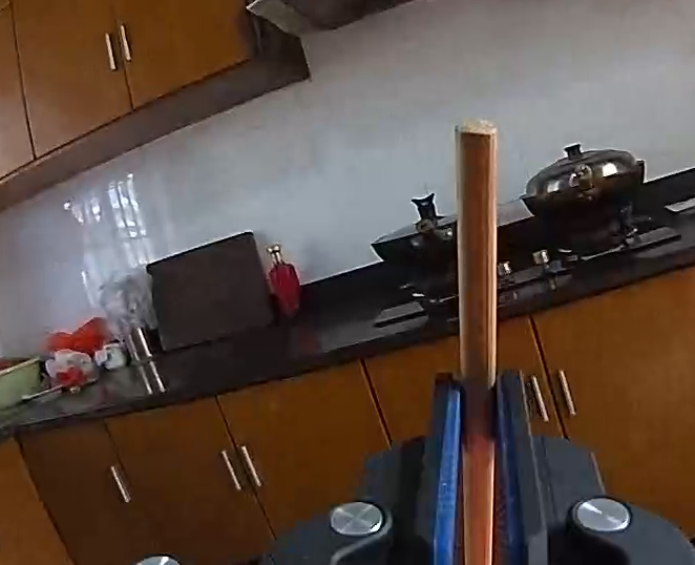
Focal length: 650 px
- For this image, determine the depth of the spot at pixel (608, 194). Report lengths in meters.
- 1.421 meters
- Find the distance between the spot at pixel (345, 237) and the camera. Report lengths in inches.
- 78.3 inches
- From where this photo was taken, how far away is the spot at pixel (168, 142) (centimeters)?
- 211.9 centimeters
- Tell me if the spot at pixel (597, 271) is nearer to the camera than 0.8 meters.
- no
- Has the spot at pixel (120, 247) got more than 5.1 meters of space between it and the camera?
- no
